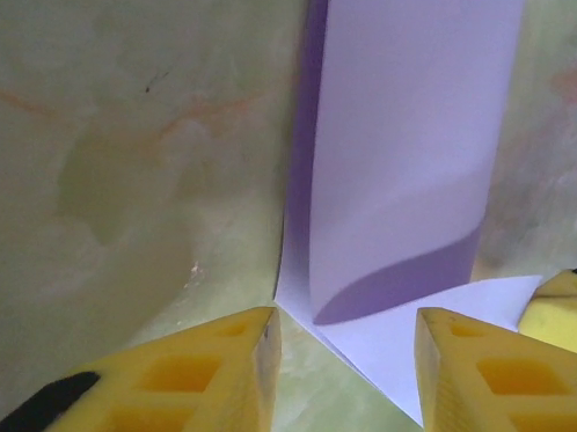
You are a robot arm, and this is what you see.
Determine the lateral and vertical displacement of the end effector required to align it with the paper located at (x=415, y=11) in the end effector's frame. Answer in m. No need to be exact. Right 0.02 meters, then up 0.05 meters
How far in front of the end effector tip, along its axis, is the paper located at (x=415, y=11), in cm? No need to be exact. Approx. 6 centimeters
